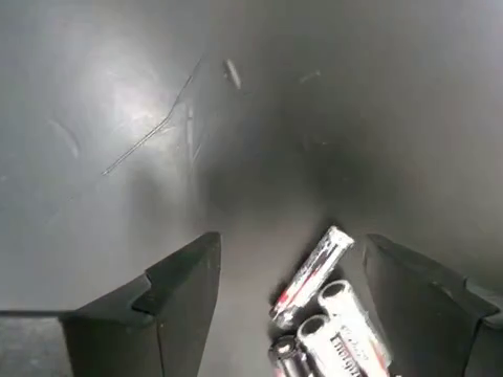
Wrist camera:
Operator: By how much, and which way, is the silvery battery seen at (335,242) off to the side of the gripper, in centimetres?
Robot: right: 1.7
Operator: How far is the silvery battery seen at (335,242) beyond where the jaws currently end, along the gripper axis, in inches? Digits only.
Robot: 0.7
